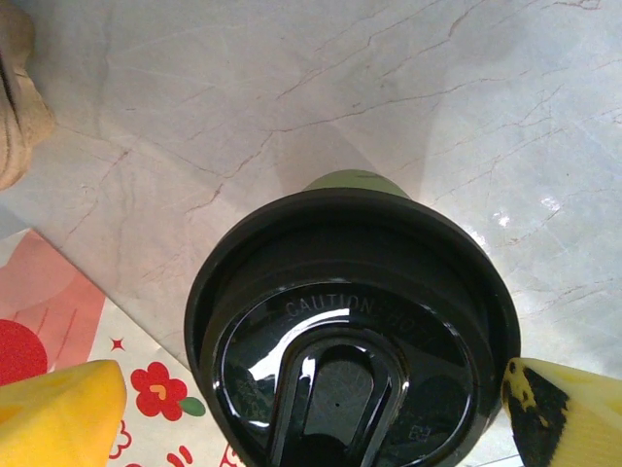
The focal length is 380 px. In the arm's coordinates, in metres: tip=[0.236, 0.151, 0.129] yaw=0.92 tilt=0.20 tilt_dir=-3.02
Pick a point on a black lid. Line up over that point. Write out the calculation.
Black lid: pixel (350, 332)
Where the gripper would land: (312, 379)
Offset right in the image ≈ 0.009 m
Offset up in the image ≈ 0.017 m
Image right, in the arm's axes = (cos(yaw), sin(yaw)) = (cos(0.92), sin(0.92)) = (0.606, 0.796)
Image up, in the arm's axes = (-sin(yaw), cos(yaw)) = (-0.796, 0.606)
Move = offset right · image right + offset up · image up = 0.009 · (0.606, 0.796) + 0.017 · (-0.796, 0.606) = (-0.008, 0.017) m
Goal = tip + move = (0.236, 0.151) + (-0.008, 0.017) = (0.228, 0.168) m
Length of the move = √((-0.008)² + 0.017²) = 0.019 m
Lined up to begin with (within 0.02 m)? 0.019 < 0.02, so yes
